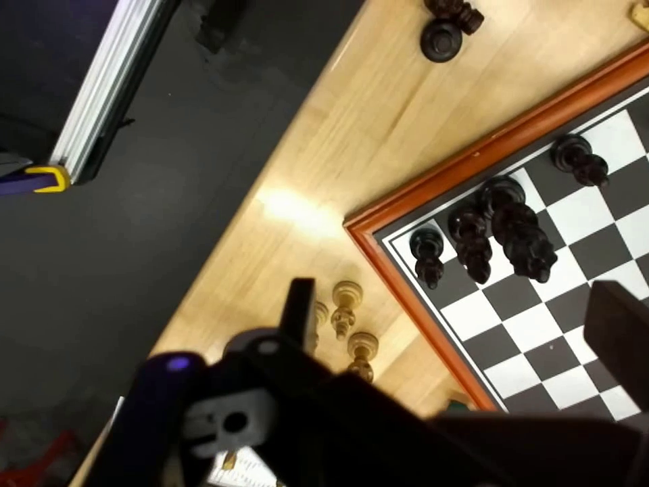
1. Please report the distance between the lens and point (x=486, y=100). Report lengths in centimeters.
It's 37 cm away.
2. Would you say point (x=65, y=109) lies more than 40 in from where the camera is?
No
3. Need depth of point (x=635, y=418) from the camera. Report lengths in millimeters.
Close to 449 mm.
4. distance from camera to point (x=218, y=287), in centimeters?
48 cm, roughly.
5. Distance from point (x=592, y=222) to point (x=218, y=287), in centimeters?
I get 33 cm.
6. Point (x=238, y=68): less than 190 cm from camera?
Yes
